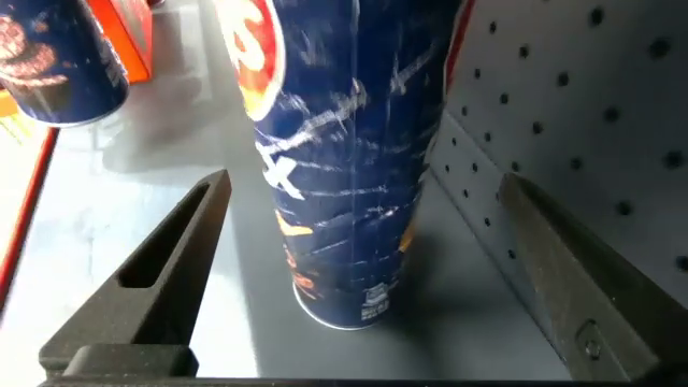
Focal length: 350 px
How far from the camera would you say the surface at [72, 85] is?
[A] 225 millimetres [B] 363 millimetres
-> A
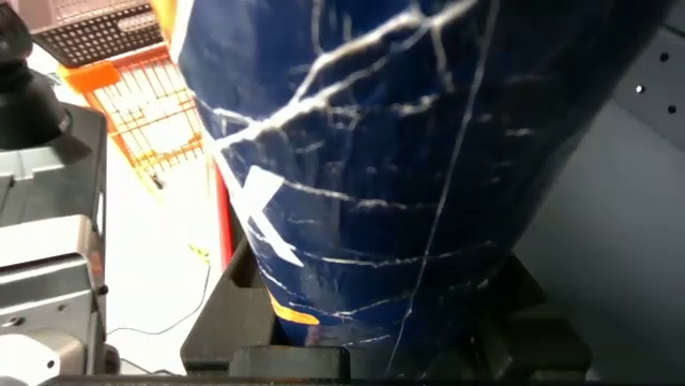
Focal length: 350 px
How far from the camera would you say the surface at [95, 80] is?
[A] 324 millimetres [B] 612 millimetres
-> B
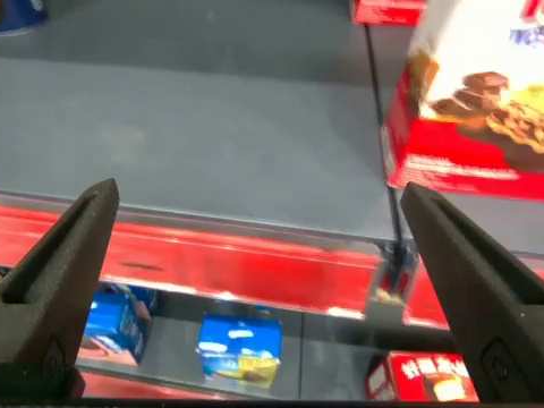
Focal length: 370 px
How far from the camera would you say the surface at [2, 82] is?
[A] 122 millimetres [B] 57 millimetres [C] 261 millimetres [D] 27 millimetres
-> C
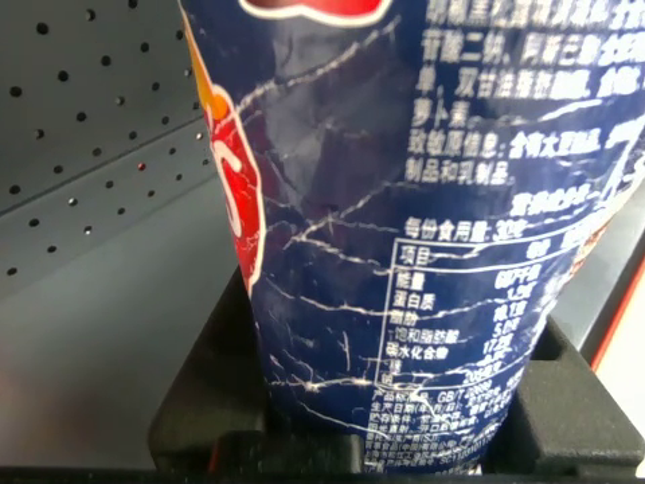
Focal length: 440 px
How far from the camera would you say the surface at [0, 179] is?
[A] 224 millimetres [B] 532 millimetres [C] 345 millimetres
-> A
